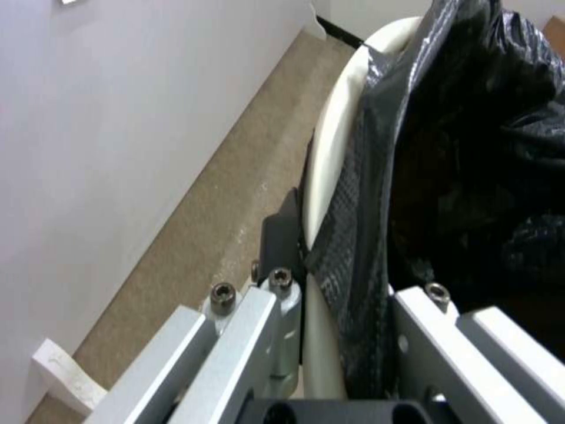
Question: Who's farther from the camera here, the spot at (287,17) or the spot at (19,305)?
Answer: Farther: the spot at (287,17)

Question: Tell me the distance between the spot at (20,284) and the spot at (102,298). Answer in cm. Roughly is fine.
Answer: They're about 17cm apart.

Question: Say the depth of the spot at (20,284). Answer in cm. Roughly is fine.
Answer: That's 31cm.

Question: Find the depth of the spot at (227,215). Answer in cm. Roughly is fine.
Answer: The depth is 71cm.

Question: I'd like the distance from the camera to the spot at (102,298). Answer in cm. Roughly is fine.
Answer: 48cm.

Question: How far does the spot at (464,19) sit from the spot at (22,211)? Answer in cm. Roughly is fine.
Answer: Just about 39cm.

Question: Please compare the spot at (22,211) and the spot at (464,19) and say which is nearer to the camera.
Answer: The spot at (464,19) sits closer.

